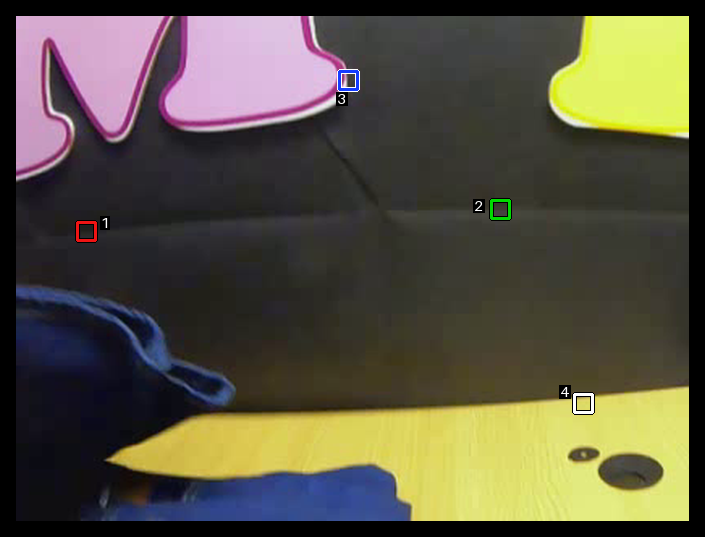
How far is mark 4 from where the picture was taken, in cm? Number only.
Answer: 47.3
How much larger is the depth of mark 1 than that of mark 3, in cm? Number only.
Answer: 7.4
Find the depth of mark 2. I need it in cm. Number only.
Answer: 41.6
